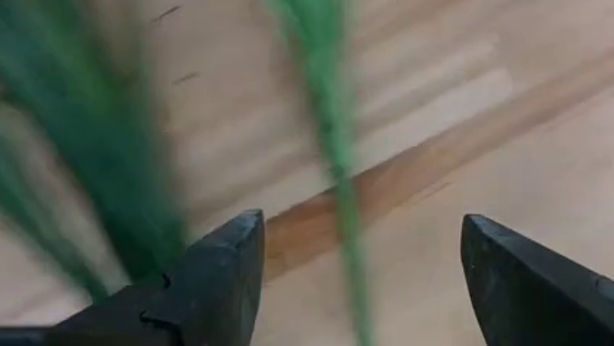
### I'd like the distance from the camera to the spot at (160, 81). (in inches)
5.1 inches

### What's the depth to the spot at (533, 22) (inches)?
5.0 inches

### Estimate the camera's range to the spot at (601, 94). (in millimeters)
127 millimeters

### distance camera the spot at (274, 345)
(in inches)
5.2 inches

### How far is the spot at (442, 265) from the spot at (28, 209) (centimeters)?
11.6 centimeters

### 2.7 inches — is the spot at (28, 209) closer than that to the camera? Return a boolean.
False

